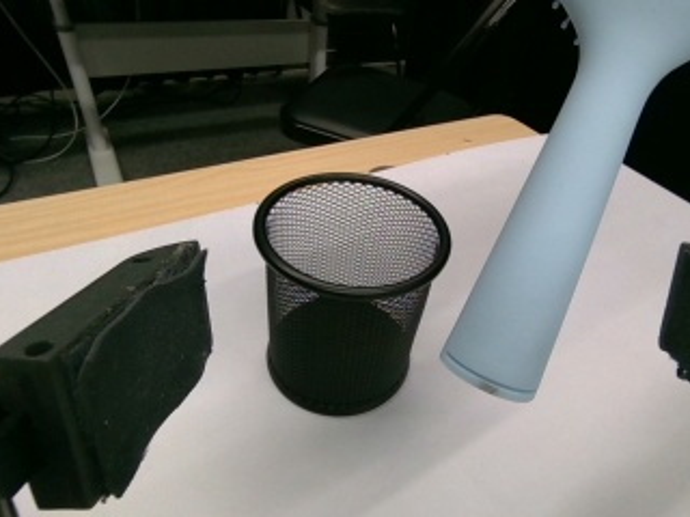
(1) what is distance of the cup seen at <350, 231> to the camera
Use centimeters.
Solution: 26.7 centimeters
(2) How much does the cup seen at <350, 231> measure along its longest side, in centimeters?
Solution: 12.7 centimeters
